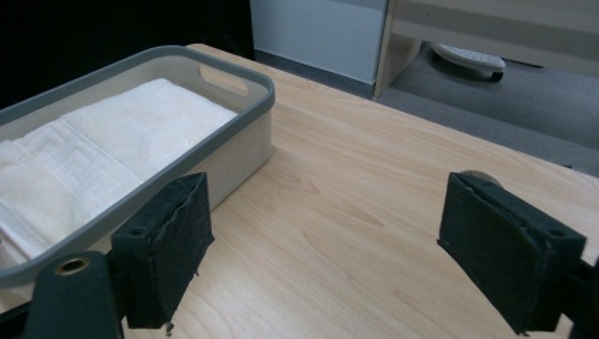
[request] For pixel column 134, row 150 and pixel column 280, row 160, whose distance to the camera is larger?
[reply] Pixel column 280, row 160
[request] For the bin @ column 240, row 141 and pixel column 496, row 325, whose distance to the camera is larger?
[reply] The bin @ column 240, row 141
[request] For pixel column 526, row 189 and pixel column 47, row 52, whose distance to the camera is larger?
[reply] Pixel column 47, row 52
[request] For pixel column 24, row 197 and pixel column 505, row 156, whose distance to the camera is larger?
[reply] Pixel column 505, row 156
